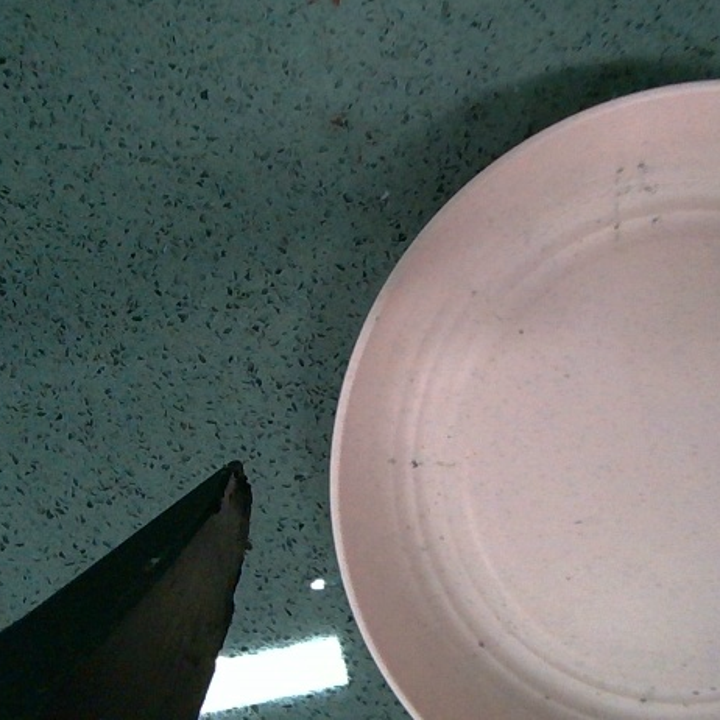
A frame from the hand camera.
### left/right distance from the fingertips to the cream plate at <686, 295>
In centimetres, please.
6.6 cm right

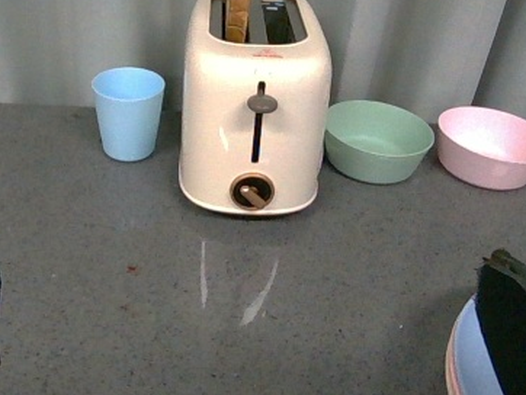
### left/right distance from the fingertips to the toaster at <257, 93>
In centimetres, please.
5.2 cm right

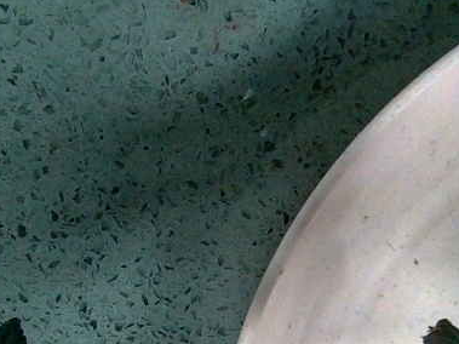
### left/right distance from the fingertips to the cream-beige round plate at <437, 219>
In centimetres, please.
5.8 cm right

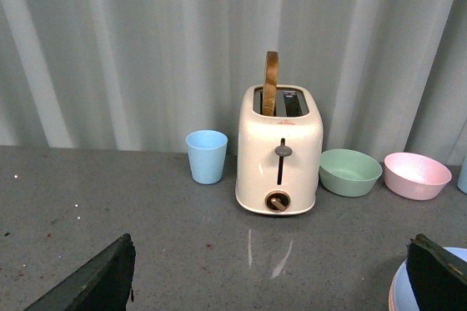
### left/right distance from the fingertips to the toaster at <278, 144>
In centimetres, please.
4.9 cm right

